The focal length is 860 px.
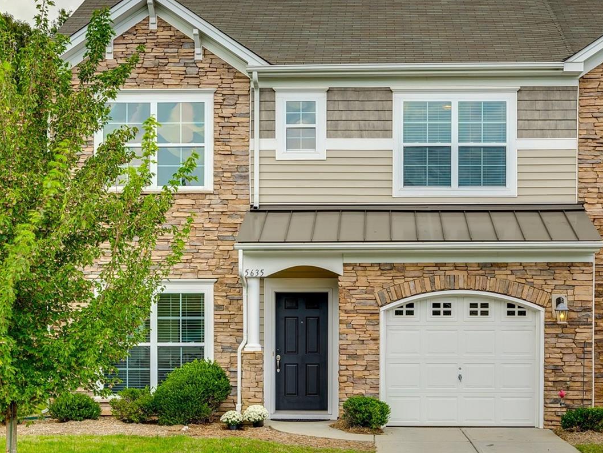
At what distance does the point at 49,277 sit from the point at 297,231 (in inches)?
243

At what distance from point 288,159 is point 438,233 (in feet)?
10.4

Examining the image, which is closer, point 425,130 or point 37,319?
point 37,319

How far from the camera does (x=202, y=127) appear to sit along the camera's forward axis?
16.2 metres

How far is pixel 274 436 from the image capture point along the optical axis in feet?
45.7

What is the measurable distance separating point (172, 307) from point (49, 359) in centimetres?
621

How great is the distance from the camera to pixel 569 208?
15.9 metres

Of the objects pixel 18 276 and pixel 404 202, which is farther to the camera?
pixel 404 202

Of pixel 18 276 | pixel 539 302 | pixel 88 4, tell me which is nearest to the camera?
pixel 18 276

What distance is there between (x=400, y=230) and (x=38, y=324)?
7.18 meters

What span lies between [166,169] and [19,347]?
6847 millimetres

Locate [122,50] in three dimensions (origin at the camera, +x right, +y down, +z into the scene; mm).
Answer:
(-3399, -3346, 16193)

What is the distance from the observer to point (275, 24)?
17975 mm

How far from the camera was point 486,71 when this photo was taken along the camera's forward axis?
52.0ft

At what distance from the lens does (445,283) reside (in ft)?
49.8

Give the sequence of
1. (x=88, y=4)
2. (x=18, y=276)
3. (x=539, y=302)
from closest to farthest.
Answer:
(x=18, y=276) < (x=539, y=302) < (x=88, y=4)

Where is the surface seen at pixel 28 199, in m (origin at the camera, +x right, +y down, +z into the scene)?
(-3.19, -0.32, 10.01)

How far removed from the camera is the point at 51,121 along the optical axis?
421 inches

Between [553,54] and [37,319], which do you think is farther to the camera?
[553,54]

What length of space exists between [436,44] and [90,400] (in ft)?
30.9

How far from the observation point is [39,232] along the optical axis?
1019 centimetres

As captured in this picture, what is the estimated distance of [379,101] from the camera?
16.2 m

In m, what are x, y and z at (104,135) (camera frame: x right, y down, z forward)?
(-3.73, -1.72, 16.11)
